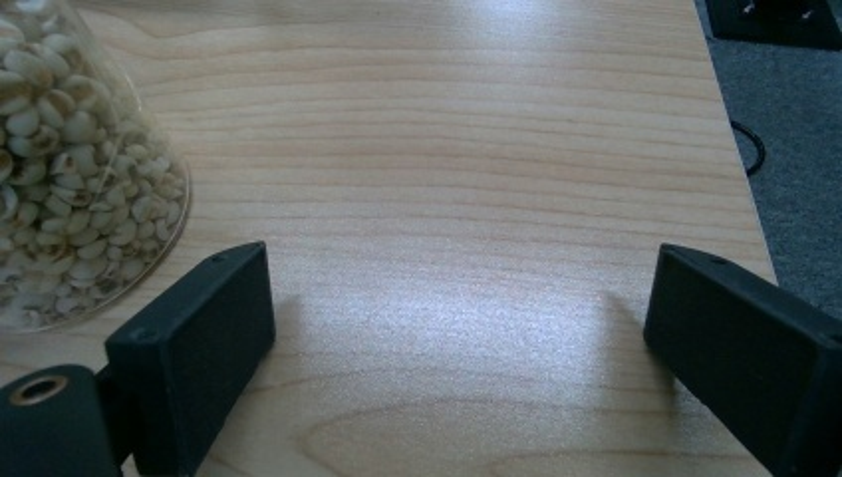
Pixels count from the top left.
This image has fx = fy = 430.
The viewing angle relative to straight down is 28 deg.
